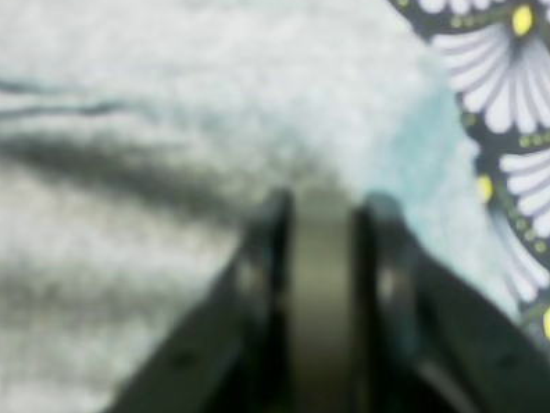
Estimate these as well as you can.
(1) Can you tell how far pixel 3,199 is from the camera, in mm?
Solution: 138 millimeters
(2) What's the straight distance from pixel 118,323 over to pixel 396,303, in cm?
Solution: 5.8 centimeters
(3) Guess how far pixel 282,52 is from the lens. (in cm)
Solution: 15.3 centimeters
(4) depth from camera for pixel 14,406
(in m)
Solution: 0.126 meters
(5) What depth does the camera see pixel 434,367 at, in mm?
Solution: 84 millimeters
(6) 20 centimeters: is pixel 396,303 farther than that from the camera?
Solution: No
